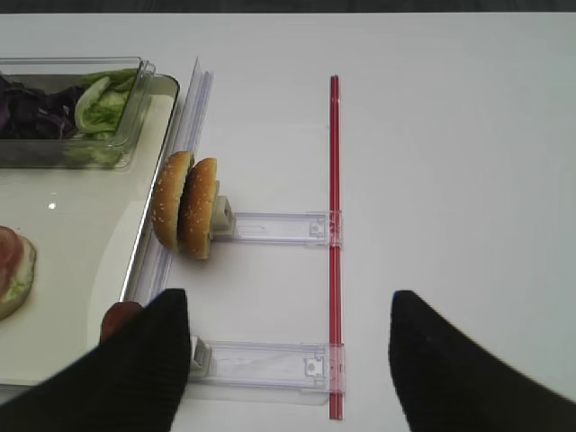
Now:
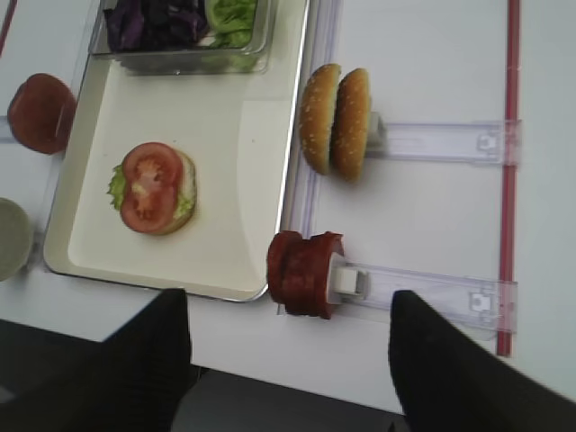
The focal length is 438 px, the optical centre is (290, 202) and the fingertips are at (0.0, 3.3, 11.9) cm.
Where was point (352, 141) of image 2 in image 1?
[199, 211]
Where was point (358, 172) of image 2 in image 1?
[205, 241]
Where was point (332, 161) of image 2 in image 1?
[180, 232]
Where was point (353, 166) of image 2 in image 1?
[199, 235]
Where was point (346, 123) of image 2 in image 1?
[195, 196]
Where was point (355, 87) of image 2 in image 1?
[205, 168]
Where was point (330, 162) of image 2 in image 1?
[178, 231]
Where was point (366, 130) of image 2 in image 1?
[211, 201]
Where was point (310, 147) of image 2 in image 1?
[159, 216]
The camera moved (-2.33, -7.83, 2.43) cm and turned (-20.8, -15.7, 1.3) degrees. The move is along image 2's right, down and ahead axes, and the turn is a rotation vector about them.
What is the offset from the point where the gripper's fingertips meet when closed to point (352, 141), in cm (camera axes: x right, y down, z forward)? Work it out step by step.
Same point in image 1: (199, 211)
Lens distortion: small
Corrected for the turn = (199, 211) rotated by (20.8, 15.7, -1.3) degrees = (318, 47)
Shift in y = 47 - 141 = -94 px
Pixels from centre = 47 - 202 = -155 px
Depth = (focal length · move down - pixels from centre · move ahead) / shift = (438 · (-7.83) - (-155) · 2.43) / (-94) = (-3429.54 - (-376.65)) / (-94) = -3052.89 / (-94) = 32.5 cm
Right of the camera = (x - centre x) · depth / focal length = (352 - 290) · 32.5 / 438 = 4.6 cm
Down from the camera = (y - centre y) · depth / focal length = (141 - 202) · 32.5 / 438 = -4.5 cm
From the fingertips = (right, down, depth) - fingertips = (4.6, -4.5, 32.5) - (0.0, 3.3, 11.9) = (4.6, -7.8, 20.6) cm
Would closing now pinch that exact spot? no
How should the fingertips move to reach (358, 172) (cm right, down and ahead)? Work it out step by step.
Same point in image 1: (205, 241)
Lens distortion: small
Corrected for the turn = (205, 241) rotated by (20.8, 15.7, -1.3) degrees = (326, 79)
Shift in y = 79 - 172 = -93 px
Pixels from centre = 79 - 202 = -123 px
Depth = (focal length · move down - pixels from centre · move ahead) / shift = (438 · (-7.83) - (-123) · 2.43) / (-93) = (-3429.54 - (-298.89)) / (-93) = -3130.65 / (-93) = 33.7 cm
Right of the camera = (x - centre x) · depth / focal length = (358 - 290) · 33.7 / 438 = 5.2 cm
Down from the camera = (y - centre y) · depth / focal length = (172 - 202) · 33.7 / 438 = -2.3 cm
From the fingertips = (right, down, depth) - fingertips = (5.2, -2.3, 33.7) - (0.0, 3.3, 11.9) = (5.2, -5.6, 21.8) cm
Would closing now pinch that exact spot? no
